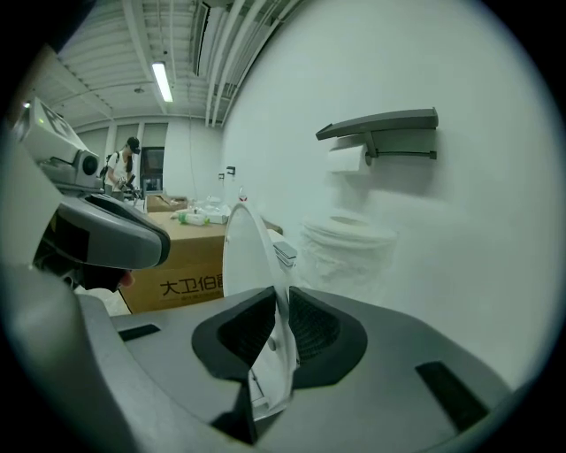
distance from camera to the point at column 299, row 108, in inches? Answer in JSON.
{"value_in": 19.6}
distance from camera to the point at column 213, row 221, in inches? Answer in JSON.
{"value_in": 27.7}
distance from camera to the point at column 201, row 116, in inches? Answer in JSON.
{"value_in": 99.8}
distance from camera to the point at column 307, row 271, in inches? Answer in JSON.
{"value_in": 5.0}
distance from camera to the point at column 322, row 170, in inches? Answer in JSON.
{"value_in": 17.2}
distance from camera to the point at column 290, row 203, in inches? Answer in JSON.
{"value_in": 24.2}
